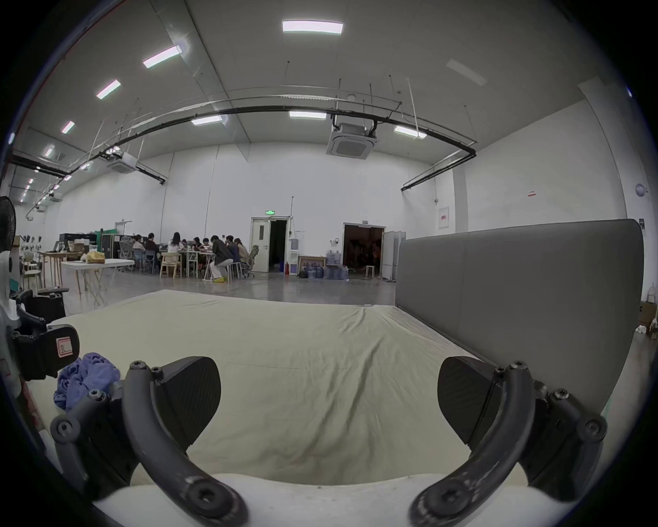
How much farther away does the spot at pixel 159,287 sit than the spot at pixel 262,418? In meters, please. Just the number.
2.76
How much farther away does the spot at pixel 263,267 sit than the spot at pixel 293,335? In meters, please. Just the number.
6.28
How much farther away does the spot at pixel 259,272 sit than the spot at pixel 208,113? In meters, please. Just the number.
4.13
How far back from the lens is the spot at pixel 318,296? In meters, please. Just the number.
3.99
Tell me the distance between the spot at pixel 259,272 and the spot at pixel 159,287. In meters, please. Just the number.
3.99
